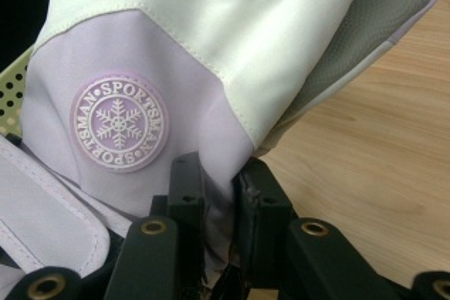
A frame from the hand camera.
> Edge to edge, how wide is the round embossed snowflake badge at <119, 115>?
roughly 2.8 cm
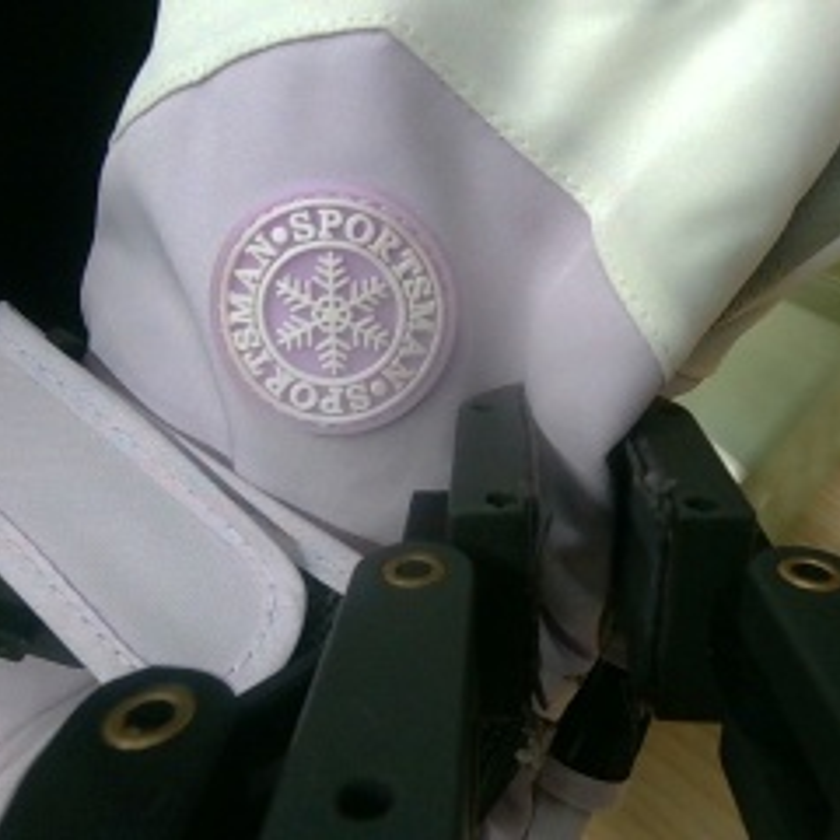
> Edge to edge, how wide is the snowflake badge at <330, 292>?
roughly 2.8 cm
